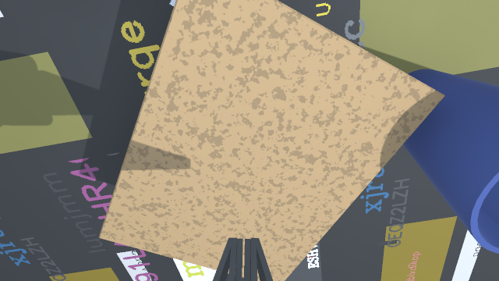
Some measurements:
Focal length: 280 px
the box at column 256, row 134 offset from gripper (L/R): 6 mm right
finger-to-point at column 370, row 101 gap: 89 mm
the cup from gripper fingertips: 108 mm
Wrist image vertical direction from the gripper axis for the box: up
